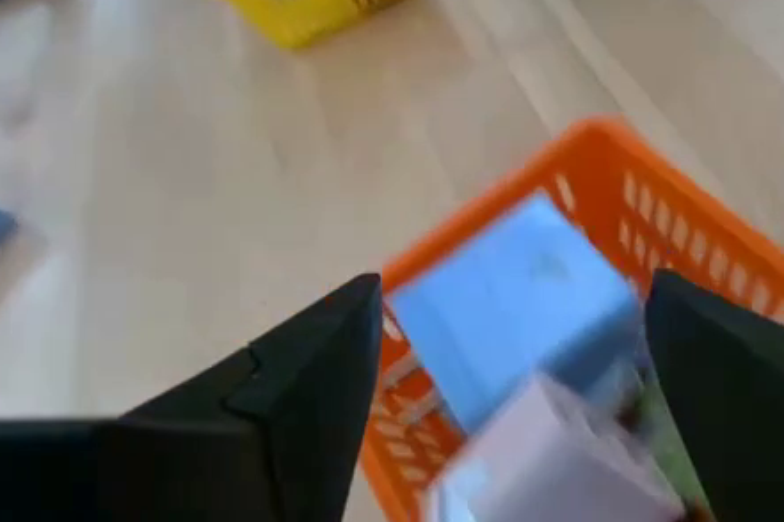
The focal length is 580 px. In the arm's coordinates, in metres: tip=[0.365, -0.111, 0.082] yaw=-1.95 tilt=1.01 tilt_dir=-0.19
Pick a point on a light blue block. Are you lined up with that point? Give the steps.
Light blue block: at (512, 311)
Spot straight below the gripper: (552, 363)
Gap right in the image: about -0.009 m
Gap up in the image: about 0.014 m
Image right, in the arm's axes = (cos(yaw), sin(yaw)) = (cos(-1.95), sin(-1.95)) = (-0.370, -0.929)
Image up, in the arm's axes = (-sin(yaw), cos(yaw)) = (0.929, -0.370)
Move = gap right * image right + gap up * image up = -0.009 * (-0.370, -0.929) + 0.014 * (0.929, -0.370) = (0.016, 0.003) m
Target = tip + move = (0.365, -0.111) + (0.016, 0.003) = (0.381, -0.108) m
Distance to move = sqrt(0.016^2 + 0.003^2) = 0.016 m
Lined up (within 0.02 m)? 0.016 < 0.02, so yes
